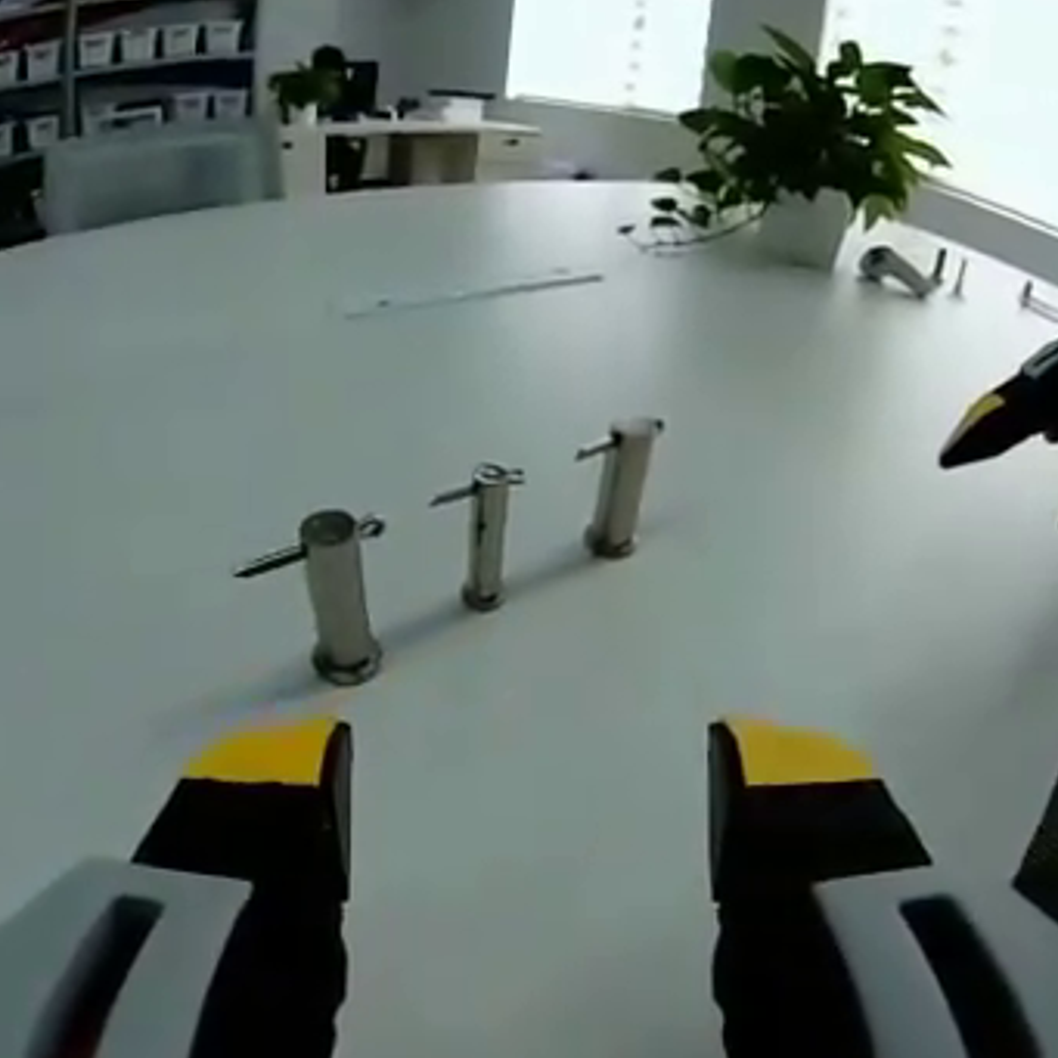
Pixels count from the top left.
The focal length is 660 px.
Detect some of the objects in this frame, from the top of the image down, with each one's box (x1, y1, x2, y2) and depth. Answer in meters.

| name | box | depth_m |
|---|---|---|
| green potted plant | [655, 28, 949, 267] | 0.798 |
| white storage bin | [121, 28, 158, 65] | 3.553 |
| white storage bin | [78, 31, 115, 68] | 3.381 |
| green potted plant | [267, 62, 341, 124] | 2.868 |
| white desk | [279, 118, 540, 199] | 3.494 |

